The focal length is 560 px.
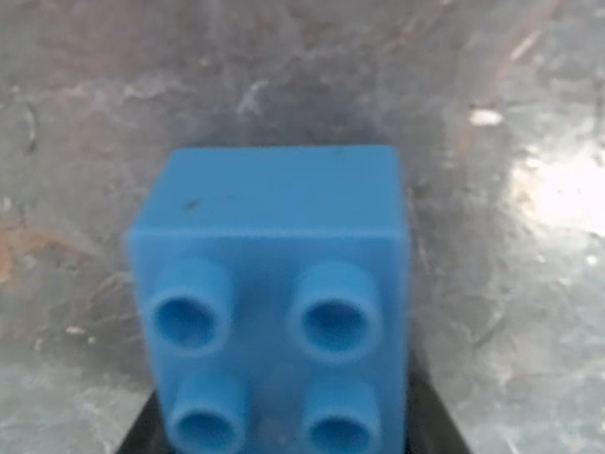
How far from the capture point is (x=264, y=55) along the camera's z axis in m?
0.070

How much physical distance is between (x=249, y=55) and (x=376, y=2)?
0.057 ft

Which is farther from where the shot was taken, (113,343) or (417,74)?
(113,343)

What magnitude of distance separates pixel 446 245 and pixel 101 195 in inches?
2.03

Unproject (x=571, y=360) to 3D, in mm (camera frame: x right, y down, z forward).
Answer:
(42, 18, 94)

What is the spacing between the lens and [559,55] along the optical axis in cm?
6.8

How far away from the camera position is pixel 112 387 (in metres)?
0.107

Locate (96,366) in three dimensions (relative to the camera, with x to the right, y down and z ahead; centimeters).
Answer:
(-3.7, 2.2, 10.5)

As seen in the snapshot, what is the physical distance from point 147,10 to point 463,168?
0.047 metres

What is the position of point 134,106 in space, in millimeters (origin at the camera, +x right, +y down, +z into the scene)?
(-23, -16, 76)

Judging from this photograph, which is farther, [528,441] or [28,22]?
[528,441]

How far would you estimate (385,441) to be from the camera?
3.03 inches

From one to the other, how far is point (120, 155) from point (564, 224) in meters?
0.064

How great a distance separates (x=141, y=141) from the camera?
0.079 meters

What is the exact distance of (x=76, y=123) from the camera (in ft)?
0.256

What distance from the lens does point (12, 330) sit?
0.334 ft

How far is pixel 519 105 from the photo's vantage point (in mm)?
71

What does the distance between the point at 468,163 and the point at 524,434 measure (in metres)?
0.051

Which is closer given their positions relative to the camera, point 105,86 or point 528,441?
point 105,86

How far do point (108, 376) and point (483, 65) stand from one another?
0.081 meters

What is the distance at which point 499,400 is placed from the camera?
0.100 meters
